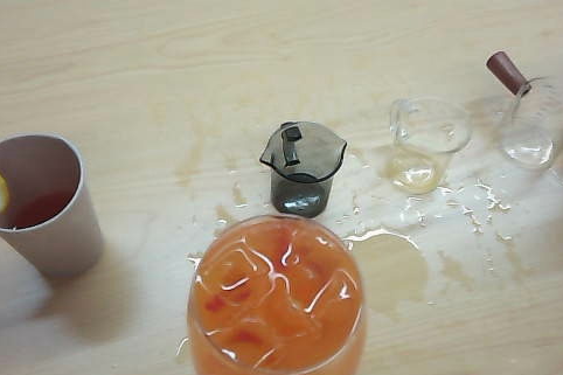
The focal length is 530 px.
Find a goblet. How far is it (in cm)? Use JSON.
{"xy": [276, 307], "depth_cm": 19.6}
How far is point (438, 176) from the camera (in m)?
0.473
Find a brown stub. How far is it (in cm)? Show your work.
Position in the image: (506, 71)
Opposite edges: (491, 56), (527, 92)
Apparent size = √((527 − 491)² + (92 − 56)²) = 51 px
Real size ≈ 4.7 cm
Distance from the camera = focal length × real size / apparent size = 530 × 4.7 / 51 = 48.8 cm
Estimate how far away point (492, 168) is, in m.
0.480
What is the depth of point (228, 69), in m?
0.527
